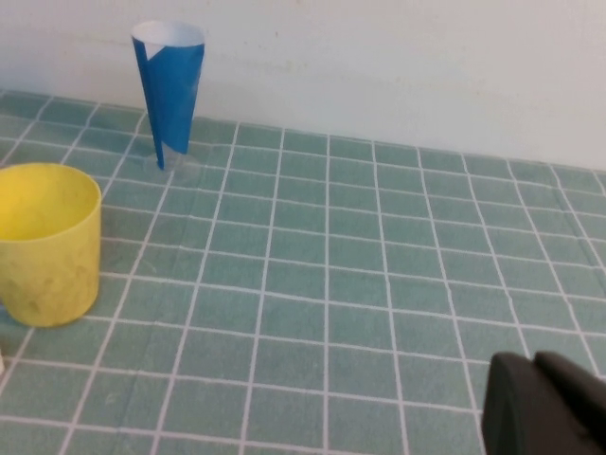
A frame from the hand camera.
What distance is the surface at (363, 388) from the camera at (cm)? 38.9 cm.
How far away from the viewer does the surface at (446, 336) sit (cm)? 43.7 cm.
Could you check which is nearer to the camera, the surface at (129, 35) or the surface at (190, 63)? The surface at (190, 63).
